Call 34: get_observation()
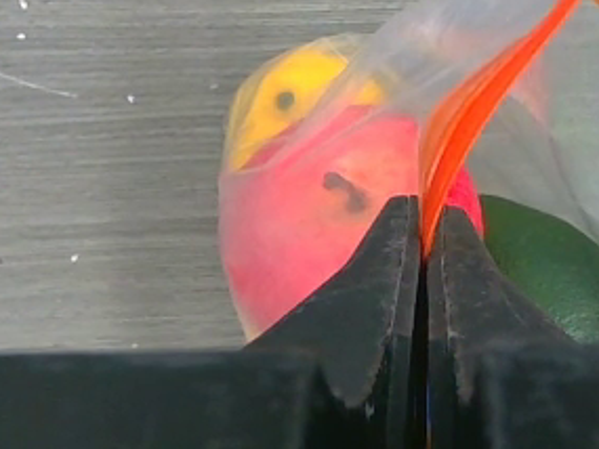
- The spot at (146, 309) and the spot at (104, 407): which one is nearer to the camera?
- It's the spot at (104, 407).
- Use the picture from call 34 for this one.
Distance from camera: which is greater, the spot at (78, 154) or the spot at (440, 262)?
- The spot at (78, 154) is farther.
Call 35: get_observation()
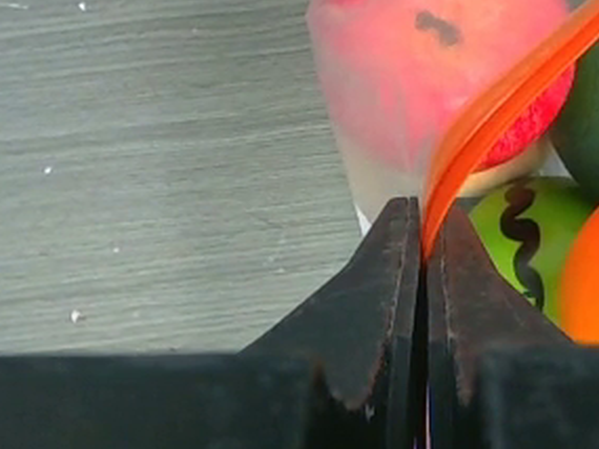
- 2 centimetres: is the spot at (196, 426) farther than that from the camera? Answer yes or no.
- yes
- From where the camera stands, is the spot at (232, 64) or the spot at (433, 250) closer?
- The spot at (433, 250).
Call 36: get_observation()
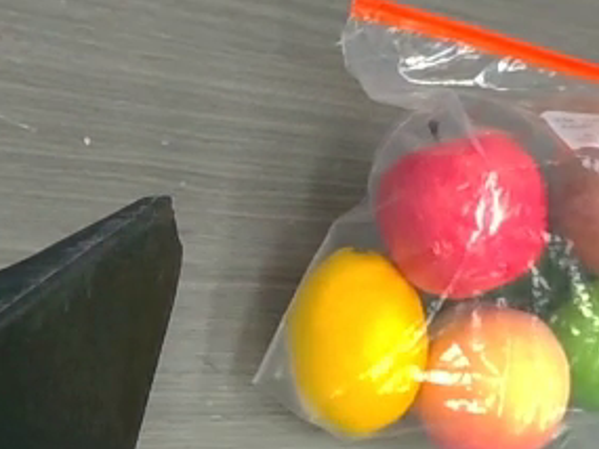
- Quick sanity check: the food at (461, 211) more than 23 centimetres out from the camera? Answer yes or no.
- yes
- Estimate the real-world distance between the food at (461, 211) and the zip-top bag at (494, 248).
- About 2.3 centimetres, straight-line.
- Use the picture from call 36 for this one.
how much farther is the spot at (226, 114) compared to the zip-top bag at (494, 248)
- The spot at (226, 114) is farther by 8.7 centimetres.
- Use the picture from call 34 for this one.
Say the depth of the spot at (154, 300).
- Estimated at 37.3 centimetres.
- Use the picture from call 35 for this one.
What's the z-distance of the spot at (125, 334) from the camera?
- 38.9 centimetres from the camera.
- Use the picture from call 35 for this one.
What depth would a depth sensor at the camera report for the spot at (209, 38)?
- 36.5 centimetres or so.
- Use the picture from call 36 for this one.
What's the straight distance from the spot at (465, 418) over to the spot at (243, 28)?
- Approximately 23.5 centimetres.
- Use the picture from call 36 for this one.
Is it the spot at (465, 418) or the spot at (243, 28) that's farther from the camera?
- The more distant is the spot at (243, 28).
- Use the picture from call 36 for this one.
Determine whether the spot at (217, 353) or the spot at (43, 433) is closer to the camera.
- The spot at (43, 433) sits closer.
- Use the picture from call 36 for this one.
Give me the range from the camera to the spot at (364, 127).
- Approximately 46.6 centimetres.
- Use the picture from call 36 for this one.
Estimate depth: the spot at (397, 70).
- I'd estimate 37.4 centimetres.
